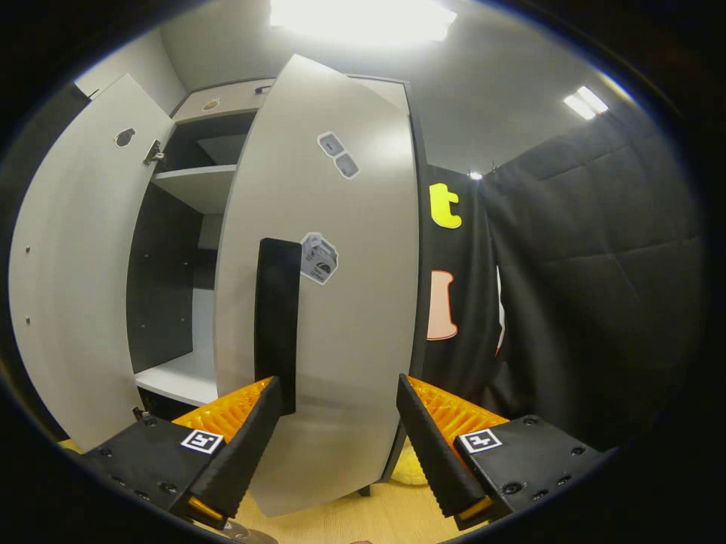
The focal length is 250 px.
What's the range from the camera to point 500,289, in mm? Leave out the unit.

558

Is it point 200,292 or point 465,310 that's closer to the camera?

point 200,292

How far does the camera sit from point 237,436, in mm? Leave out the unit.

64

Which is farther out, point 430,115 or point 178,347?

point 430,115

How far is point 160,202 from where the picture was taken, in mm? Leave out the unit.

191

